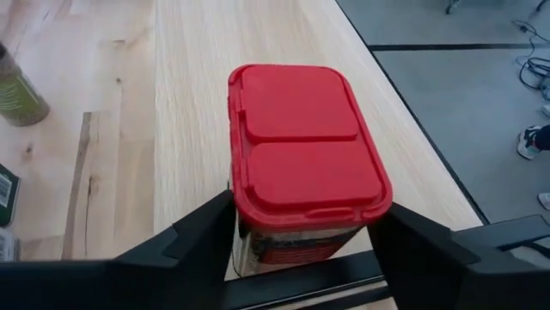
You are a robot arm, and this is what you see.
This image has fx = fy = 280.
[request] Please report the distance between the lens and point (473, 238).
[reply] It's about 5.2 in away.
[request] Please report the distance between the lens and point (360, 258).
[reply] It's about 4.7 in away.
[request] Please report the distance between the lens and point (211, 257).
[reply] It's about 3.0 in away.
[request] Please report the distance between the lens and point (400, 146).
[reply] It's about 7.8 in away.
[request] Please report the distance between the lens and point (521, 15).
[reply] It's about 104.3 in away.
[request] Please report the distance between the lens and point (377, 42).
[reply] It's about 79.0 in away.
